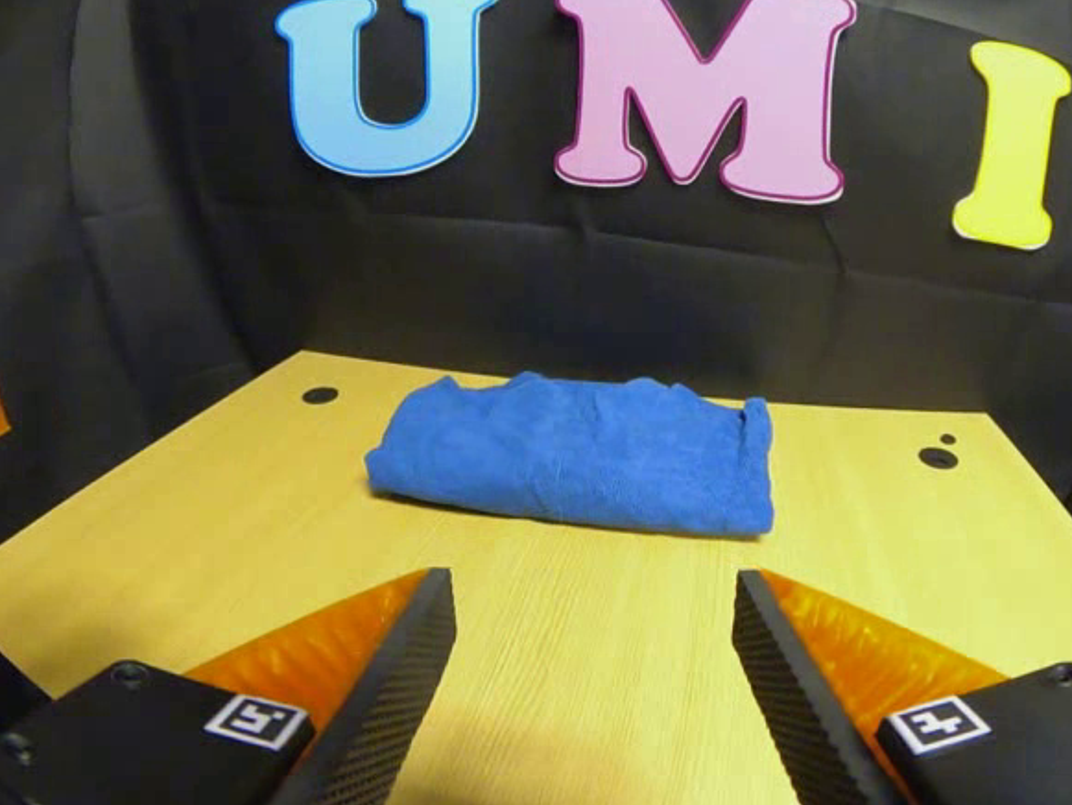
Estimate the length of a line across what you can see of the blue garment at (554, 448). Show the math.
Real size ≈ 42.5 cm
Opposite edges: (383, 434), (769, 466)
Size in the image = √((769 - 383)² + (466 - 434)²) = 387 px
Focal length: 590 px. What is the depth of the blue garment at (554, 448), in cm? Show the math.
Depth = focal length · real size / size in the image = 590 · 42.5 / 387 = 64.8 cm
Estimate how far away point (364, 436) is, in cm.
68.7
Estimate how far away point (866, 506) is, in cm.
56.2
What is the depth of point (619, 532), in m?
0.53
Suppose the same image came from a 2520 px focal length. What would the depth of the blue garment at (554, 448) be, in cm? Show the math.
Depth = focal length · real size / size in the image = 2520 · 42.5 / 387 = 276.7 cm
